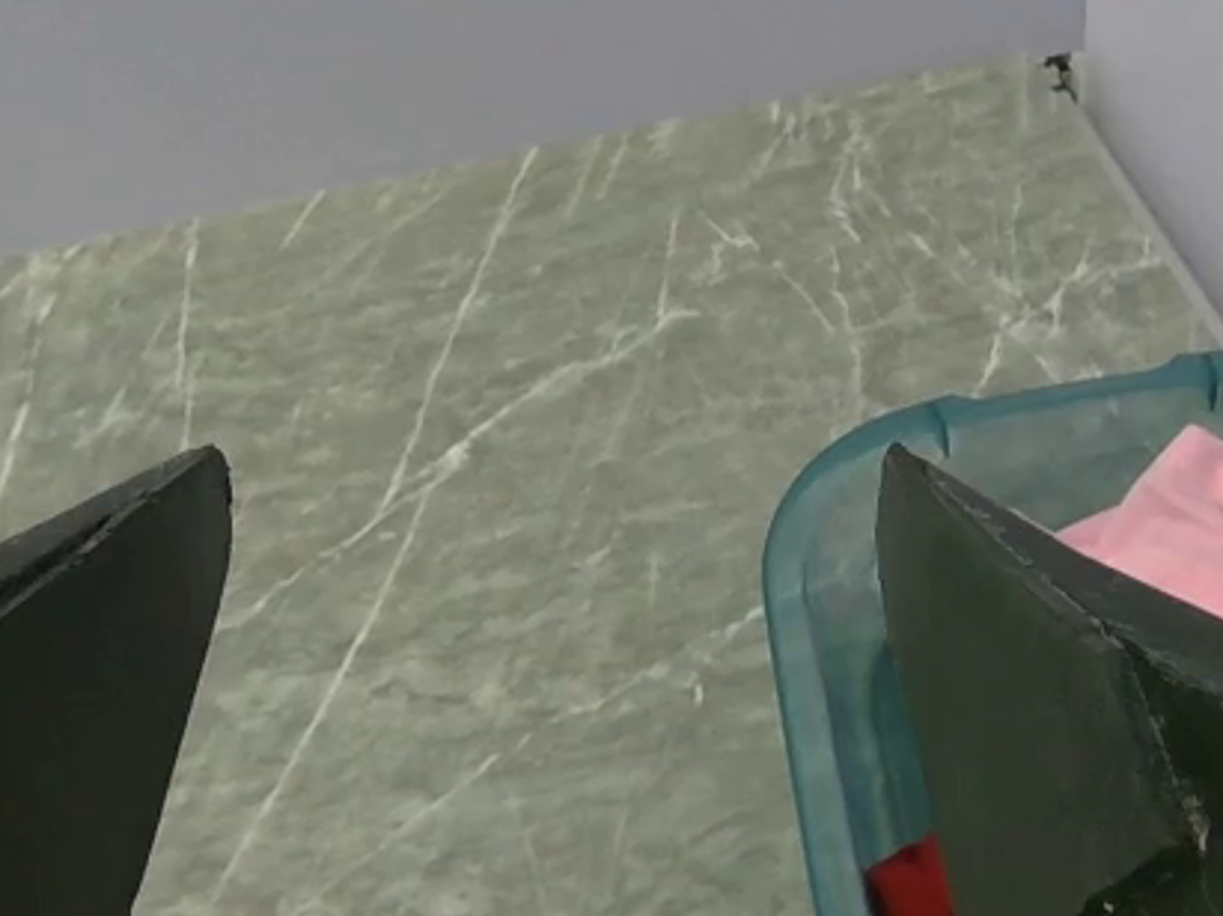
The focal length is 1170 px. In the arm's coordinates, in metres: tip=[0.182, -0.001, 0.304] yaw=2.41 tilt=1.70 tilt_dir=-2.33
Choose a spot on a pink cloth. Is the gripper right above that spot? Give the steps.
Pink cloth: pixel (1176, 527)
Where the gripper would land: below the image
Error right in the image: about 0.157 m
Error up in the image: about 0.159 m
Image right, in the arm's axes = (cos(yaw), sin(yaw)) = (cos(2.41), sin(2.41)) = (-0.744, 0.668)
Image up, in the arm's axes = (-sin(yaw), cos(yaw)) = (-0.668, -0.744)
Move = error right * image right + error up * image up = 0.157 * (-0.744, 0.668) + 0.159 * (-0.668, -0.744) = (-0.223, -0.013) m
New position = tip + move = (0.182, -0.001) + (-0.223, -0.013) = (-0.041, -0.014) m
Length of the move = sqrt((-0.223)^2 + (-0.013)^2) = 0.223 m
Lined up (within 0.02 m)? 0.223 >= 0.02, so no
